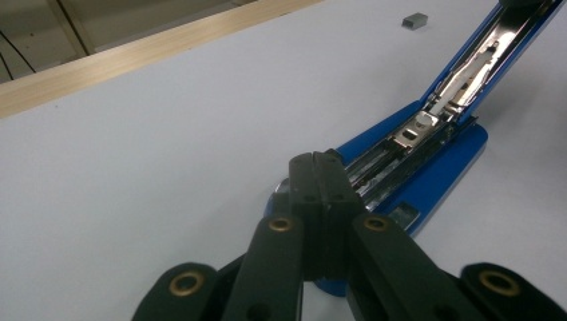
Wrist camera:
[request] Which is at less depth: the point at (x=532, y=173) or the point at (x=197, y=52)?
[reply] The point at (x=532, y=173)
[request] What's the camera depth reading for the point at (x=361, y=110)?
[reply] ~195mm
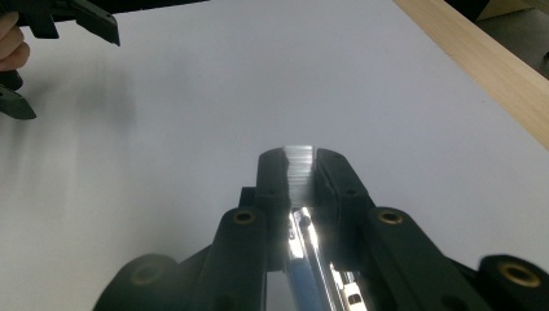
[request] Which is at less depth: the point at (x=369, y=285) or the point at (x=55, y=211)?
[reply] The point at (x=369, y=285)
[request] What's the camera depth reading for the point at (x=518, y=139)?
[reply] ~235mm
